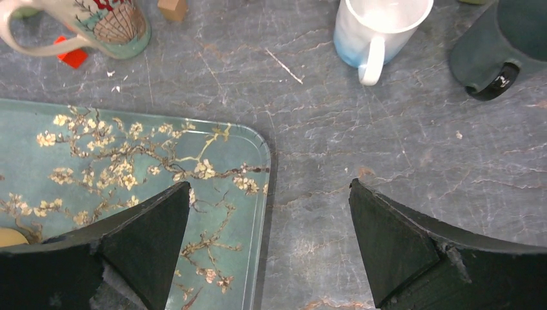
<question>When the mug seen at (109, 24) and the dark handle seen at (506, 77) are slid together sideways, which edge of the dark handle seen at (506, 77) makes contact, right or left?
A) left
B) right</question>
<answer>A</answer>
<question>If you packed items into a bag while scanning the picture left to right, would the mug seen at (109, 24) go in after the dark handle seen at (506, 77)?
A) no
B) yes</question>
<answer>A</answer>
<question>Would the tray seen at (89, 159) have to move leftward in the picture to reach its centre?
A) no
B) yes</question>
<answer>A</answer>
